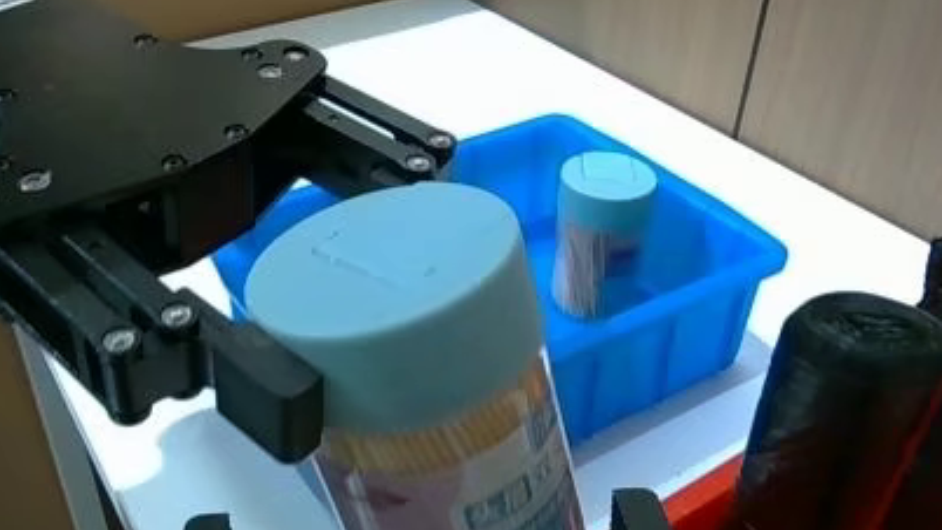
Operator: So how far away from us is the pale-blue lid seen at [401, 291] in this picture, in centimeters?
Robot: Estimated at 14.7 cm.
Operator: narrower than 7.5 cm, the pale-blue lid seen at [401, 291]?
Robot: Yes
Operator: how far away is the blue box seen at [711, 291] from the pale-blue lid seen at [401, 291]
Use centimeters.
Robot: Around 31.1 cm, point to point.
